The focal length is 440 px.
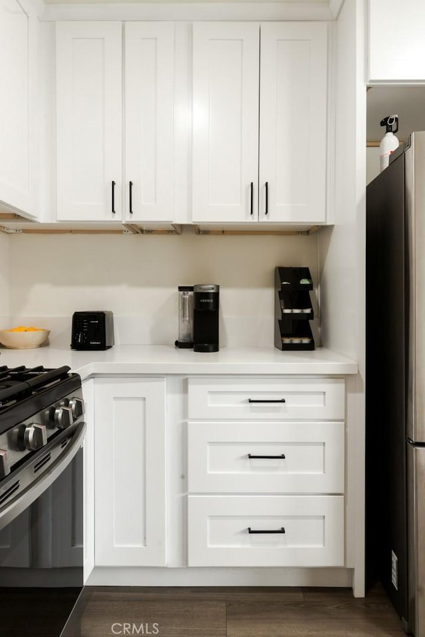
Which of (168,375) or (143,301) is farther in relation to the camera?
(143,301)

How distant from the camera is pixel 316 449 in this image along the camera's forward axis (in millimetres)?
1697

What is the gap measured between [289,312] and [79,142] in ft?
4.04

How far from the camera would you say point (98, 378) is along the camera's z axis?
66.4 inches

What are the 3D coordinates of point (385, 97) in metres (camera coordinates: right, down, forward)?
(0.73, -0.93, 1.85)

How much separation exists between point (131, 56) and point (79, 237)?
89cm

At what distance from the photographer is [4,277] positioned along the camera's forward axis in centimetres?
227

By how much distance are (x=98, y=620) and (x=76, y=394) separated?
34.1 inches

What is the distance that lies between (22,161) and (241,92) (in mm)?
989

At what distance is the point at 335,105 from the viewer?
6.40ft

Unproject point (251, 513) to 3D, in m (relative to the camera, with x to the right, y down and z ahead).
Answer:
(0.15, 0.75, 1.69)

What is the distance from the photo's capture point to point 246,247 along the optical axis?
7.61 feet

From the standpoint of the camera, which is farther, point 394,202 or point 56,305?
point 56,305

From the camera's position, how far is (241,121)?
1.96 m

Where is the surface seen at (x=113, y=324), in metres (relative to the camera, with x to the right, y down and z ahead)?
(-0.52, 0.03, 2.31)

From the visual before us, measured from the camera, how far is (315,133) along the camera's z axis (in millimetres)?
1963

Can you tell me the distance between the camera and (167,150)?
1965mm

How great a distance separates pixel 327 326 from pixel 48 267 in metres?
1.48

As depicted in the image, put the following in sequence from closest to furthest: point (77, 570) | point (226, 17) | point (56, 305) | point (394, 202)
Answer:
point (77, 570)
point (394, 202)
point (226, 17)
point (56, 305)

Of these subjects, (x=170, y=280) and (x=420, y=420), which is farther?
(x=170, y=280)

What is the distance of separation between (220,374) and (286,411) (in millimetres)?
293

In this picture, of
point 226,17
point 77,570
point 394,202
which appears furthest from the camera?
point 226,17

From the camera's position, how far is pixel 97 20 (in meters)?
1.95
